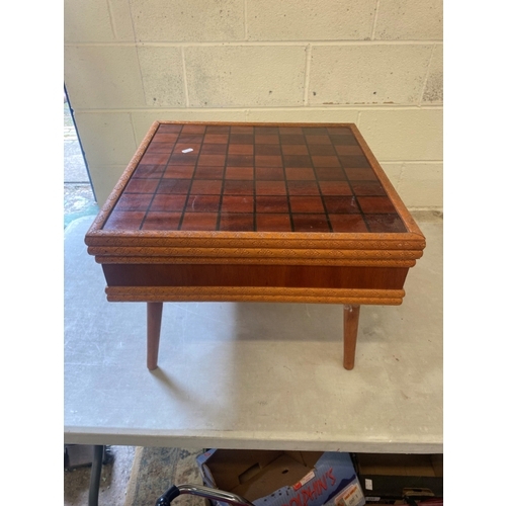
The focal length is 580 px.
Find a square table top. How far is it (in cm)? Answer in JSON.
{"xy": [254, 182], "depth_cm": 124.5}
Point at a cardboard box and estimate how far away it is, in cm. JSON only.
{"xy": [399, 475], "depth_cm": 134.0}
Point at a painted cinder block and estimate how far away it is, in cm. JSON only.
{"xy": [367, 74], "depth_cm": 175.5}
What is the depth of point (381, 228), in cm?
110.8
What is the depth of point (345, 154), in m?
1.37
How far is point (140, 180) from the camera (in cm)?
124.1
